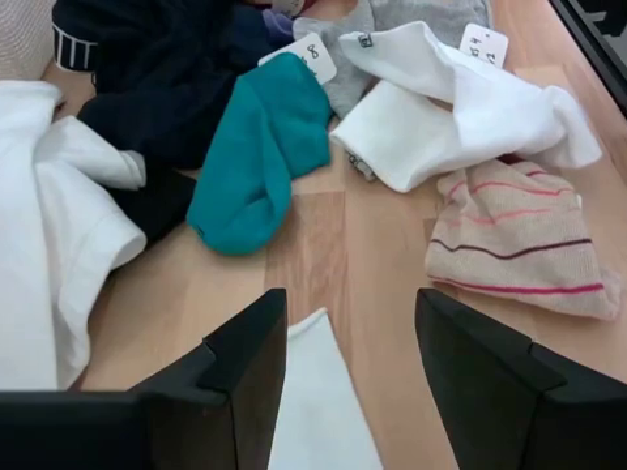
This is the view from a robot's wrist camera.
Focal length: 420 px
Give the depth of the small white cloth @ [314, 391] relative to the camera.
approx. 7.5 inches
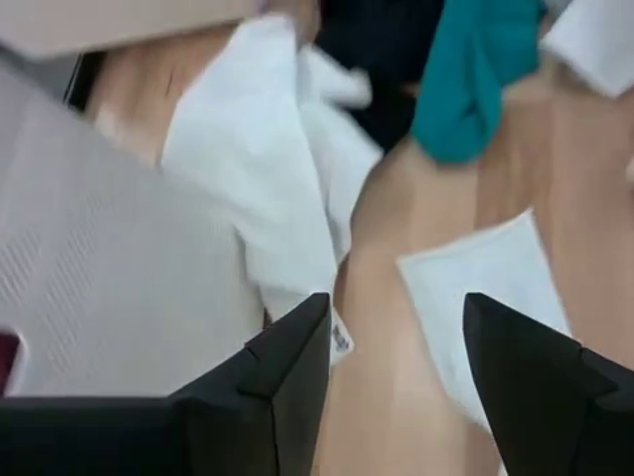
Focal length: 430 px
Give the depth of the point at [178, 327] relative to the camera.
approx. 9.8 inches
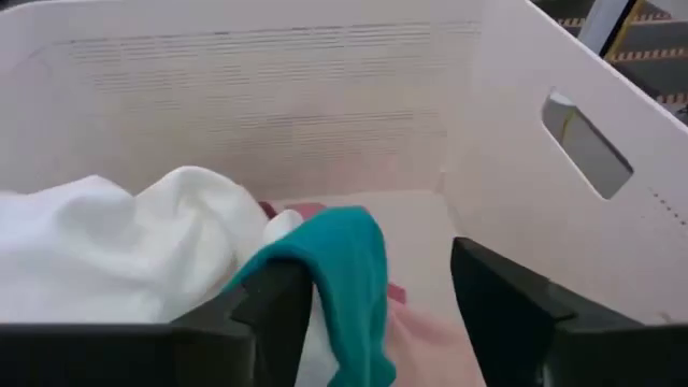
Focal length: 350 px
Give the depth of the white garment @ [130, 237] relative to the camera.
approx. 6.6 inches
